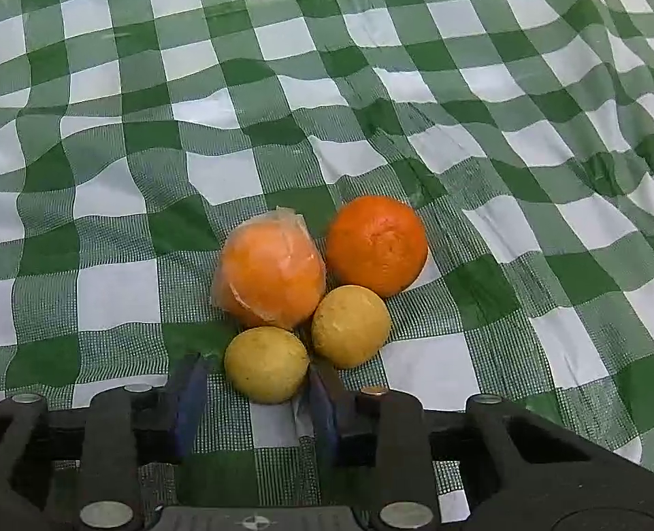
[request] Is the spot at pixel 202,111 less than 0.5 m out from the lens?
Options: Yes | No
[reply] Yes
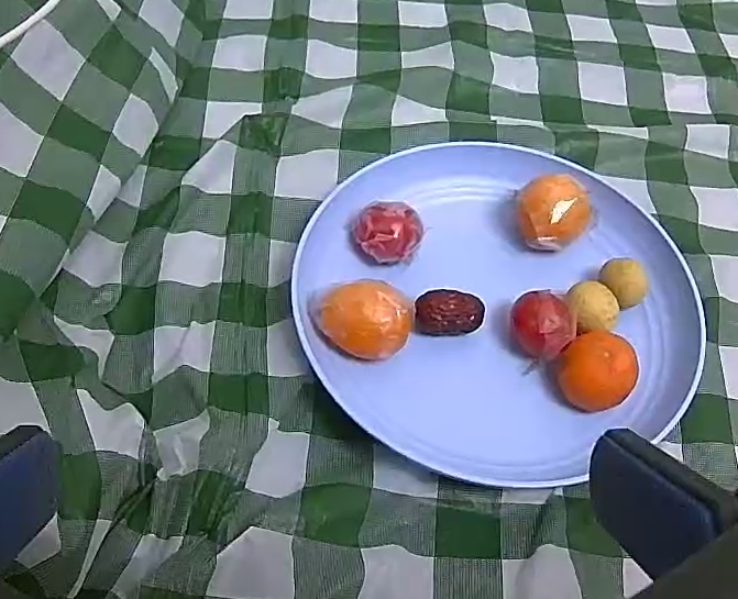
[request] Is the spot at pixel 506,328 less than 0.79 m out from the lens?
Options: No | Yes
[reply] Yes
